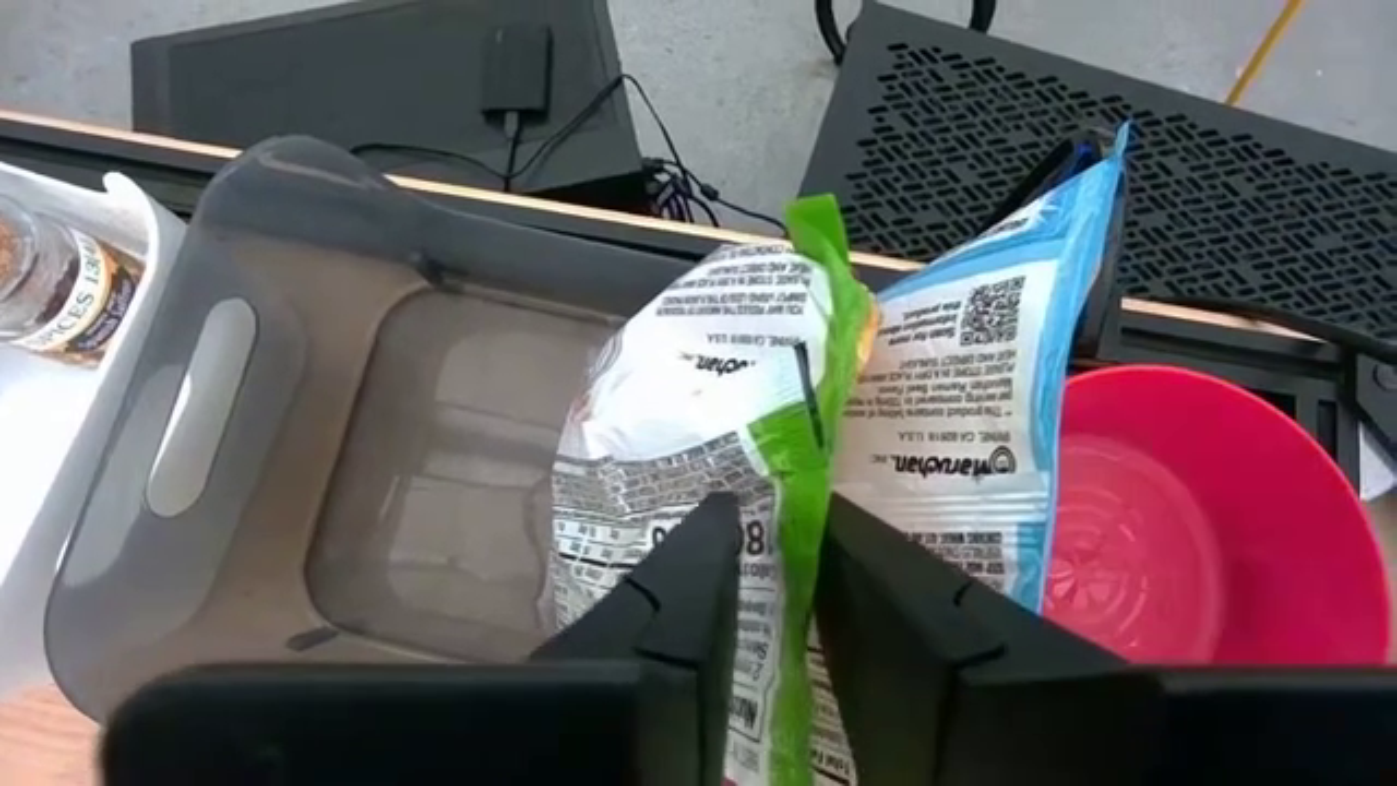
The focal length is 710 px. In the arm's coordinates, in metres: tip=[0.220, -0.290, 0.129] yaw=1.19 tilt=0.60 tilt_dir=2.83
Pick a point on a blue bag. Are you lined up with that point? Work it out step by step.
Blue bag: pixel (983, 372)
Spot straight below the gripper: (770, 518)
Offset right in the picture ~ 0.037 m
Offset up in the picture ~ 0.024 m
Picture right, in the arm's axes = (cos(yaw), sin(yaw)) = (cos(1.19), sin(1.19)) = (0.372, 0.928)
Picture up, in the arm's axes = (-sin(yaw), cos(yaw)) = (-0.928, 0.372)
Move = offset right * picture right + offset up * picture up = 0.037 * (0.372, 0.928) + 0.024 * (-0.928, 0.372) = (-0.009, 0.043) m
New position = tip + move = (0.220, -0.290) + (-0.009, 0.043) = (0.211, -0.247) m
Length of the move = sqrt((-0.009)**2 + 0.043**2) = 0.044 m
Lined up (within 0.02 m)? 0.044 >= 0.02, so no
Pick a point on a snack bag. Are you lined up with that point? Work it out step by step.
Snack bag: pixel (666, 415)
Spot straight below the gripper: (770, 518)
Offset right in the picture ~ -0.017 m
Offset up in the picture ~ 0.019 m
Picture right, in the arm's axes = (cos(yaw), sin(yaw)) = (cos(1.19), sin(1.19)) = (0.372, 0.928)
Picture up, in the arm's axes = (-sin(yaw), cos(yaw)) = (-0.928, 0.372)
Move = offset right * picture right + offset up * picture up = -0.017 * (0.372, 0.928) + 0.019 * (-0.928, 0.372) = (-0.024, -0.009) m
New position = tip + move = (0.220, -0.290) + (-0.024, -0.009) = (0.196, -0.299) m
Length of the move = sqrt((-0.024)**2 + (-0.009)**2) = 0.026 m
Lined up (within 0.02 m)? 0.026 >= 0.02, so no
